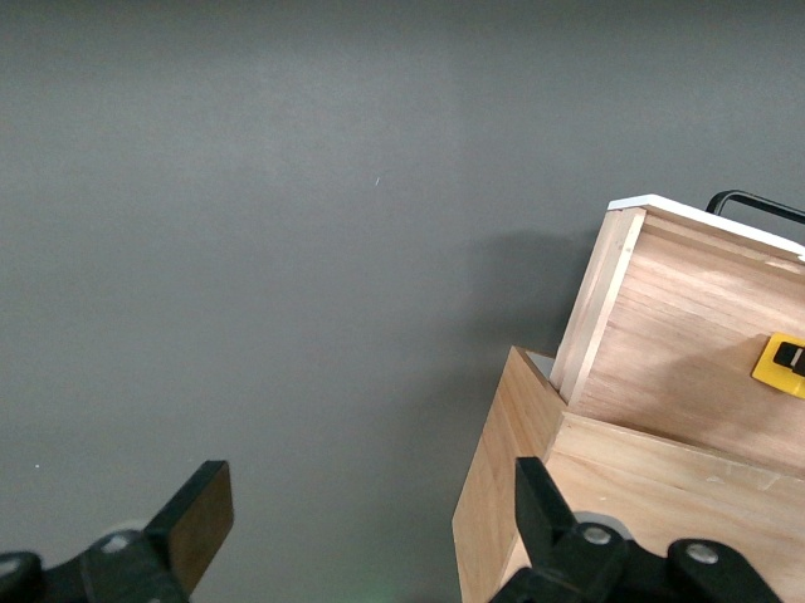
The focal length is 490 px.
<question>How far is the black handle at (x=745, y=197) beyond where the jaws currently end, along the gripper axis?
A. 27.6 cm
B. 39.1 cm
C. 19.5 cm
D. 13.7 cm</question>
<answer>A</answer>
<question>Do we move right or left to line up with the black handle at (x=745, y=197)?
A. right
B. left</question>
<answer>A</answer>
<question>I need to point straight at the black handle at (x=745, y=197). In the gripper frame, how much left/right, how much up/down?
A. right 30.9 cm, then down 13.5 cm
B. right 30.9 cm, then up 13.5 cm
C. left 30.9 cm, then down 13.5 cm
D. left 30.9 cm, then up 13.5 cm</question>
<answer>B</answer>
